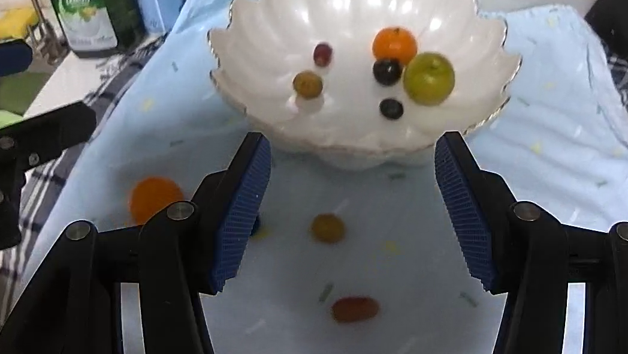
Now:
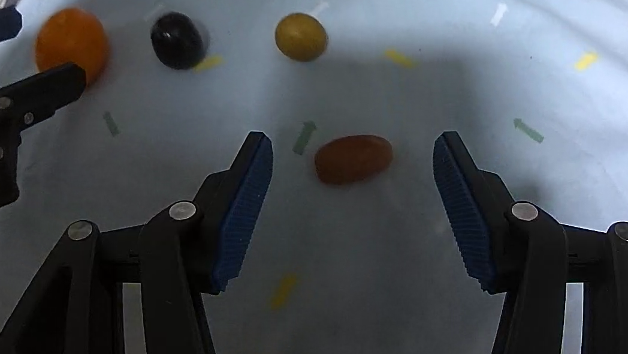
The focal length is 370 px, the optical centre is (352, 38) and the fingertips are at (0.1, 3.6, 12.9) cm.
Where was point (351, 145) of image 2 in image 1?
[357, 301]
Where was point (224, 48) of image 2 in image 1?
[270, 226]
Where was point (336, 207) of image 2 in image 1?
[343, 335]
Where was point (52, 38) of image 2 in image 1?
[145, 201]
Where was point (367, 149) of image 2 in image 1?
[367, 304]
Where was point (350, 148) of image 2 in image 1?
[356, 303]
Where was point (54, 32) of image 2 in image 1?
[147, 196]
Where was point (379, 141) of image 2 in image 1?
[375, 301]
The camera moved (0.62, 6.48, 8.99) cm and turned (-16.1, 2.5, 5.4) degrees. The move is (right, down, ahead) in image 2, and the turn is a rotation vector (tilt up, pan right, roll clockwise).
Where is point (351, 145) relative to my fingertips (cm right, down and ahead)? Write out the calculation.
Match in image 1: (357, 301)
Lens distortion: too large to triangulate
Depth ≈ 13.3 cm
Right of the camera = (x - centre x) * depth / focal length = (351 - 352) * 13.3 / 370 = 0.0 cm
Down from the camera = (y - centre y) * depth / focal length = (145 - 38) * 13.3 / 370 = 3.8 cm
Offset = (right, down, depth) - fingertips = (0.0, 3.8, 13.3) - (0.1, 3.6, 12.9) = (-0.1, 0.2, 0.4) cm
Between the fingers? yes
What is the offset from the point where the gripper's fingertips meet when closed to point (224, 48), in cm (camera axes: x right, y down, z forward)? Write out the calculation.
Match in image 1: (270, 226)
Lens distortion: too large to triangulate
Depth ≈ 17.7 cm
Right of the camera ≈ -6.4 cm
Down from the camera ≈ 0.5 cm
Offset = (right, down, depth) - fingertips = (-6.4, 0.5, 17.7) - (0.1, 3.6, 12.9) = (-6.5, -3.1, 4.8) cm
Between the fingers? no
